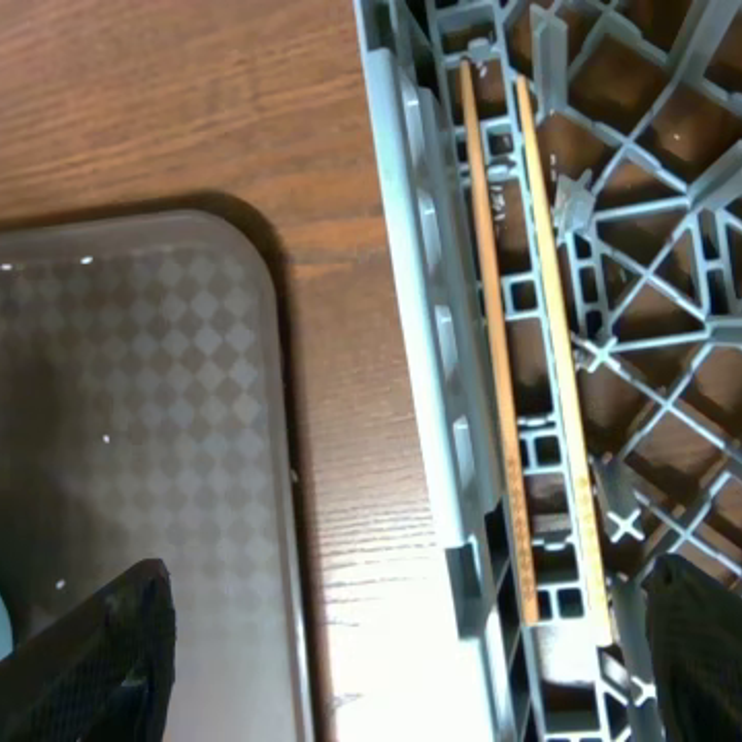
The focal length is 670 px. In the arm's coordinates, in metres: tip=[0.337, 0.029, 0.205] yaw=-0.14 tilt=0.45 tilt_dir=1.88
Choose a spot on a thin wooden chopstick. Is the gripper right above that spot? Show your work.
Thin wooden chopstick: pixel (561, 351)
Spot straight below the gripper: (511, 438)
Offset right in the image ≈ 0.021 m
Offset up in the image ≈ 0.036 m
Image right, in the arm's axes = (cos(yaw), sin(yaw)) = (cos(-0.14), sin(-0.14)) = (0.990, -0.140)
Image up, in the arm's axes = (-sin(yaw), cos(yaw)) = (0.140, 0.990)
Move = offset right × image right + offset up × image up = 0.021 × (0.990, -0.140) + 0.036 × (0.140, 0.990) = (0.026, 0.033) m
Goal = tip + move = (0.337, 0.029) + (0.026, 0.033) = (0.363, 0.062) m
Distance to move = √(0.026² + 0.033²) = 0.042 m
Lined up (within 0.02 m)? 0.042 ≥ 0.02, so no
